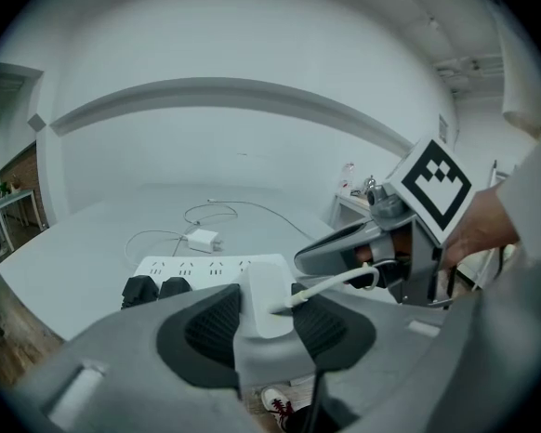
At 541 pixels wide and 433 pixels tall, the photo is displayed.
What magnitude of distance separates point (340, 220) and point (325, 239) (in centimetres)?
129.0

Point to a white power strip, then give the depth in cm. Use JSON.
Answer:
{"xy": [207, 264], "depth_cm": 18.3}

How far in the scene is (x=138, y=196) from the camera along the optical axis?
1.808 feet

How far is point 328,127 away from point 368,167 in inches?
22.83

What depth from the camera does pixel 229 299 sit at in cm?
9.1

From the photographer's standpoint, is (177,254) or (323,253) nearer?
(323,253)

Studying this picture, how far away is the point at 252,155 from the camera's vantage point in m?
1.01

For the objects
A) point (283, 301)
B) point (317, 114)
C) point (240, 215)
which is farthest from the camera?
point (317, 114)

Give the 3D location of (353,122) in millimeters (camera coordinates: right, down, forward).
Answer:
(750, -851, 1026)

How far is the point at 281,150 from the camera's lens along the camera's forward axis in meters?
1.04

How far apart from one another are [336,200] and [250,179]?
809 millimetres

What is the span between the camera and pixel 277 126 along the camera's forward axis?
96.8 cm

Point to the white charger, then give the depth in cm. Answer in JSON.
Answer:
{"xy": [267, 305], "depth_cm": 9.5}

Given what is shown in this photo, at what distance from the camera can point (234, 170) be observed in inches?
40.52

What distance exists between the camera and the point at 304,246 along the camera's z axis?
0.34 meters

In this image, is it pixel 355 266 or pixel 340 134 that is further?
pixel 340 134

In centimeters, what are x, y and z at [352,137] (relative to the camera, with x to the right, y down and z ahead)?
(74.4, -72.1, 107.5)

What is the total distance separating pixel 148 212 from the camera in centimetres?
40.2

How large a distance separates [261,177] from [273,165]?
0.14 m
